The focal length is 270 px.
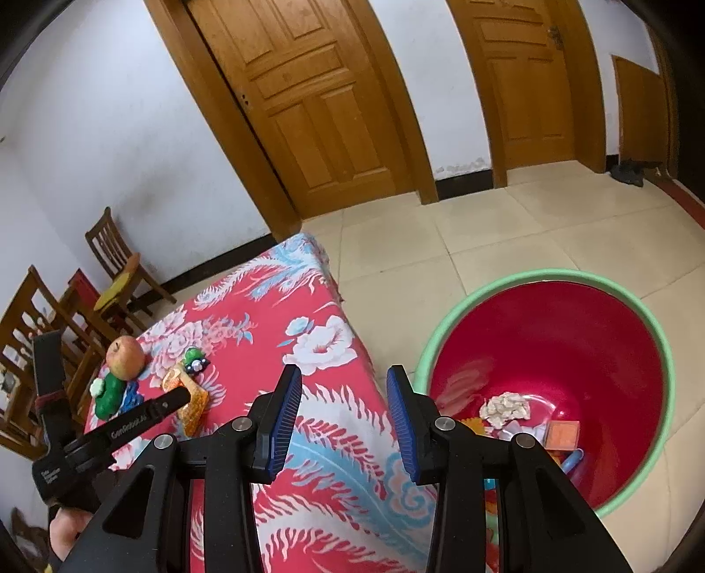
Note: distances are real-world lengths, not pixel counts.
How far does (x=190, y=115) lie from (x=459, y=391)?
5.294 ft

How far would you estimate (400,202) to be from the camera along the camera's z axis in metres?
1.514

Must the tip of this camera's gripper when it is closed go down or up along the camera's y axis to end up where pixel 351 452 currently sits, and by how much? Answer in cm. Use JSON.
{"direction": "down", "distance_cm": 6.4}

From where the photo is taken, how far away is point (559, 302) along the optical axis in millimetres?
224

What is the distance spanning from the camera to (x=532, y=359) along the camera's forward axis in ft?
0.989

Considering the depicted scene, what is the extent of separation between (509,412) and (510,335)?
15.0 centimetres

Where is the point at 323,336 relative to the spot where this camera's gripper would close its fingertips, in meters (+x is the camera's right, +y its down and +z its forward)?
(-0.022, -0.005, 0.119)

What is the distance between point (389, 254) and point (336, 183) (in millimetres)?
684

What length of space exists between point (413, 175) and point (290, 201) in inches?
31.66

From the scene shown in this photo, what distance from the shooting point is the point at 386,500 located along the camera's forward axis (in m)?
0.131

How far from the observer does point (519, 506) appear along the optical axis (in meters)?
0.043

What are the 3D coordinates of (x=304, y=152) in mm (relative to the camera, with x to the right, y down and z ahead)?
(-250, -900, 1454)

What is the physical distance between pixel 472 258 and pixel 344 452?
1.033m

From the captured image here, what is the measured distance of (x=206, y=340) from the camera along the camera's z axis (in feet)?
1.048

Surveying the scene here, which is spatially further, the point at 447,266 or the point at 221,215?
the point at 221,215

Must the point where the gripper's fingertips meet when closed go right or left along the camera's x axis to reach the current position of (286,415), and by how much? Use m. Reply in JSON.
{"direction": "left", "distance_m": 0.022}

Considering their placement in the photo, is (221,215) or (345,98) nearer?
(345,98)

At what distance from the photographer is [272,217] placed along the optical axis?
1.514 metres

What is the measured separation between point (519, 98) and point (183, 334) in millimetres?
1921

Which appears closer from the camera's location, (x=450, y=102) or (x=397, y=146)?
(x=450, y=102)

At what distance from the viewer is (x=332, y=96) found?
3.885ft

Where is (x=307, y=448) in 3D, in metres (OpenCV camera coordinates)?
(-0.028, 0.106, 0.176)

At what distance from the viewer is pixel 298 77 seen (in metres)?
1.103

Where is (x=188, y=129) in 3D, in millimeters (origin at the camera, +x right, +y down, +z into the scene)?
(-844, -925, 1063)

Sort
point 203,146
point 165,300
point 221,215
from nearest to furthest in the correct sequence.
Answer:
point 203,146, point 221,215, point 165,300

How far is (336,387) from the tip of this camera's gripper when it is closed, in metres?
0.081

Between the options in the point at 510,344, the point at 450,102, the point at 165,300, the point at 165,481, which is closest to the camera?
the point at 165,481
